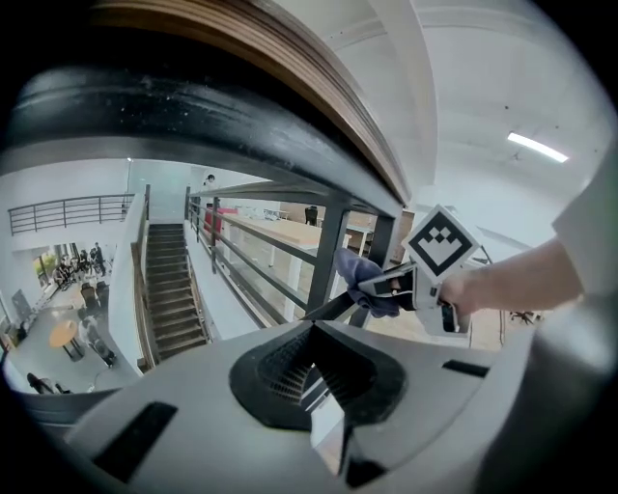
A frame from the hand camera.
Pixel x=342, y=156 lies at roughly 13.4cm from the camera.
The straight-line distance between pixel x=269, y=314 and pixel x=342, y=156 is 72.1cm.
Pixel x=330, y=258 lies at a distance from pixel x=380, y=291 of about 19.0cm.
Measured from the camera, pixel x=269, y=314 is 67.1cm away.
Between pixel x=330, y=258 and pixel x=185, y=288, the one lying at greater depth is pixel x=185, y=288.
